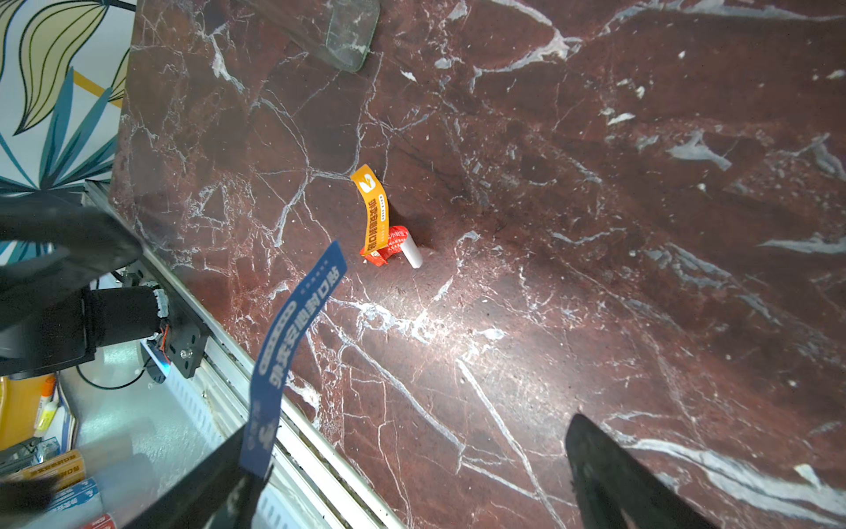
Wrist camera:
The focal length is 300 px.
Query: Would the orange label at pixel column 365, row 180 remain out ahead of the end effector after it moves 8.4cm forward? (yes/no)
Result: Yes.
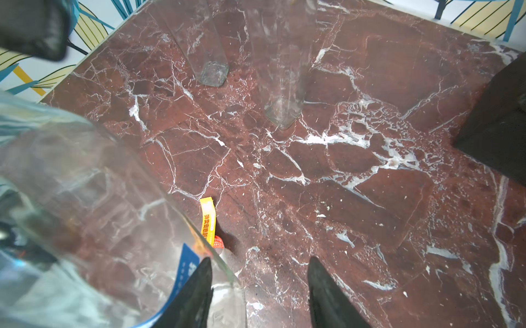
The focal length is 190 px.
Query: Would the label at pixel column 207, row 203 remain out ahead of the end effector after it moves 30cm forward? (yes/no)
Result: No.
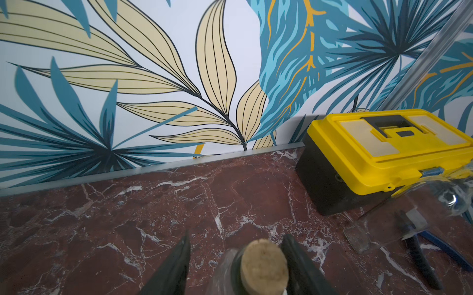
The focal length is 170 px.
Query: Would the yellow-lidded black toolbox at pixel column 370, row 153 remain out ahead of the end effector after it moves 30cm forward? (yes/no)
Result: No.
